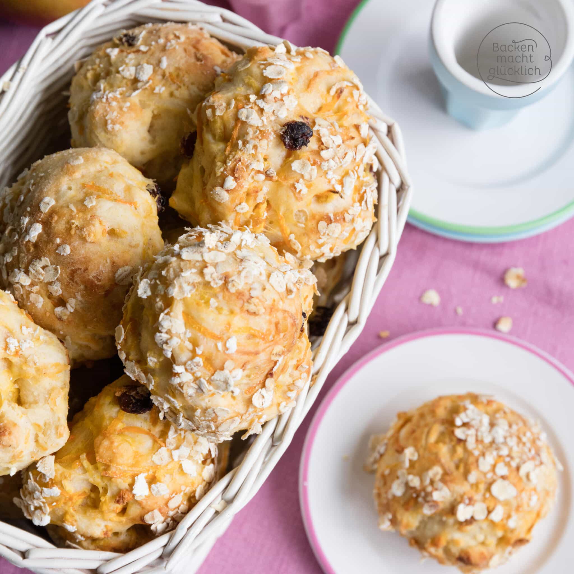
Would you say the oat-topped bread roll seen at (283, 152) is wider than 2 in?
Yes
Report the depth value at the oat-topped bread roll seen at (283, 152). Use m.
Its depth is about 0.353 m.
